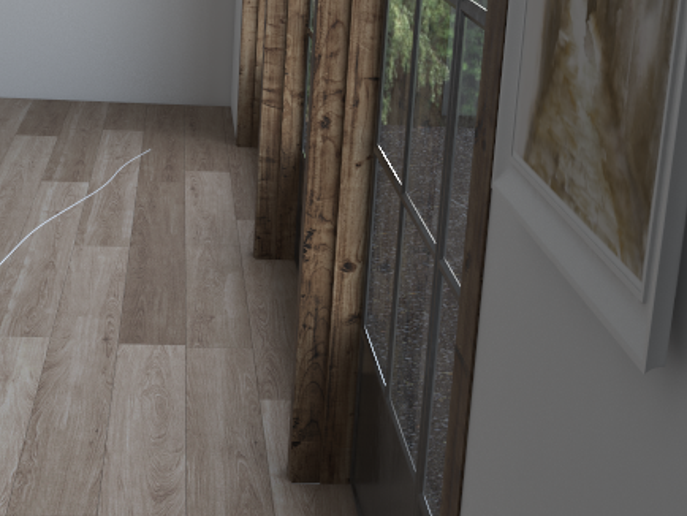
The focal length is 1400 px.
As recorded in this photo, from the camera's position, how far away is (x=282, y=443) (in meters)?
3.60

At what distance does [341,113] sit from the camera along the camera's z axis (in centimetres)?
314

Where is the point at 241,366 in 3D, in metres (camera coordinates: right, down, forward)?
(-0.30, 0.31, 4.08)

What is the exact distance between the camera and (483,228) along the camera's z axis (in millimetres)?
1374

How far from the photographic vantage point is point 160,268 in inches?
193

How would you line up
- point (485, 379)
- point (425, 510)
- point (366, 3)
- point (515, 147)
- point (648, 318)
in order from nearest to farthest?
point (648, 318) → point (515, 147) → point (485, 379) → point (425, 510) → point (366, 3)

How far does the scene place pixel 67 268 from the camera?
15.9 ft

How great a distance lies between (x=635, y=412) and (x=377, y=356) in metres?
2.11

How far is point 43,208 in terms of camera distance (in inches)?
217

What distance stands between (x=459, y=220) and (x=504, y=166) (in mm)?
993

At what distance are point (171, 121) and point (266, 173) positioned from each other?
2.33 metres

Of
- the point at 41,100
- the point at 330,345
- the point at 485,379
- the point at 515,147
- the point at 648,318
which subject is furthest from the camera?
the point at 41,100

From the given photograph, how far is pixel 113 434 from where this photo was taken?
359cm

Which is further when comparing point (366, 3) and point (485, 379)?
point (366, 3)

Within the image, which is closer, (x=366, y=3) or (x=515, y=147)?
(x=515, y=147)

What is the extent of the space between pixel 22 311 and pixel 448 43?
8.00 feet

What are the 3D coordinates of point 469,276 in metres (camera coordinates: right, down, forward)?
(0.13, 0.02, 1.43)

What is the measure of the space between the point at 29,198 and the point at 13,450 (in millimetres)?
2328

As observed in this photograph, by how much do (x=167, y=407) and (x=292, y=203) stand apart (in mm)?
1412

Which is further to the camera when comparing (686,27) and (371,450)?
(371,450)

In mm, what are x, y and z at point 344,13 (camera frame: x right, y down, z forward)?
(0, -539, 3070)

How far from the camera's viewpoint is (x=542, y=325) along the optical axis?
1.16m

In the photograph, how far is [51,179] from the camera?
19.5 ft
